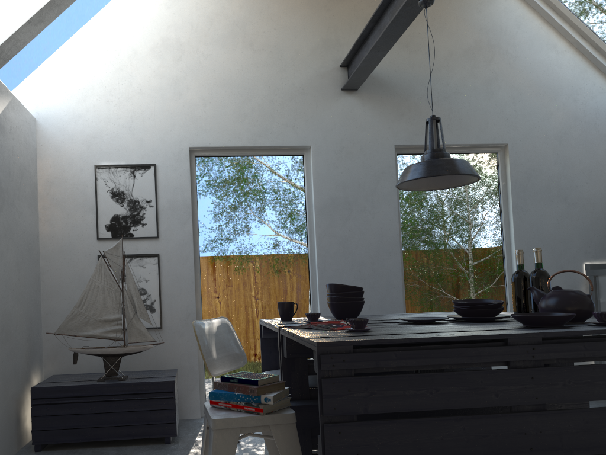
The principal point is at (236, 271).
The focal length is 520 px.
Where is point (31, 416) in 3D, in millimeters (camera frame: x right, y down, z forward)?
(-1332, 924, 3299)

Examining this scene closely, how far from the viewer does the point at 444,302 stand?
4.30m

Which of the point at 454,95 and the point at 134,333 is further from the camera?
the point at 454,95

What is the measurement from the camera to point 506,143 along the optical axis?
432 centimetres

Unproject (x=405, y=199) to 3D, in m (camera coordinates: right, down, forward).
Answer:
(1.39, -0.60, 4.31)

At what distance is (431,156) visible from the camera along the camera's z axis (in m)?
2.74

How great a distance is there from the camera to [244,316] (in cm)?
417

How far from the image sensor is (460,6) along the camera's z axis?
14.2 ft

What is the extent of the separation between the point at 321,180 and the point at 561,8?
2496 millimetres

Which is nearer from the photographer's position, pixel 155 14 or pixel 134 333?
pixel 134 333

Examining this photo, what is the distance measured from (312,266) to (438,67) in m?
1.98

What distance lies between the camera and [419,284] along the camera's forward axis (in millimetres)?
4288

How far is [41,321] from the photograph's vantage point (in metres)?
3.92

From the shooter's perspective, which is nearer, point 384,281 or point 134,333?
point 134,333

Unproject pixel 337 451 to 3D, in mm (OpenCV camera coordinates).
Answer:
(327, 608, 1750)

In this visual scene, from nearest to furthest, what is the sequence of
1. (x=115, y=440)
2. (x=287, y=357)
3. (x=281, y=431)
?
1. (x=281, y=431)
2. (x=287, y=357)
3. (x=115, y=440)

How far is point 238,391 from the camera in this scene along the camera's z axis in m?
2.08

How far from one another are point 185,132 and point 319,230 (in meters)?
1.31

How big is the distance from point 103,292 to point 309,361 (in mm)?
1463

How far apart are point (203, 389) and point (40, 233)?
1.74 meters

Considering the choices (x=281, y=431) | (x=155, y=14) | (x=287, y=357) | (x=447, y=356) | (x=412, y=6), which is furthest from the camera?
(x=155, y=14)

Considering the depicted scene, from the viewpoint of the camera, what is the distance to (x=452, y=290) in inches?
170

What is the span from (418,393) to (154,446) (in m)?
2.06
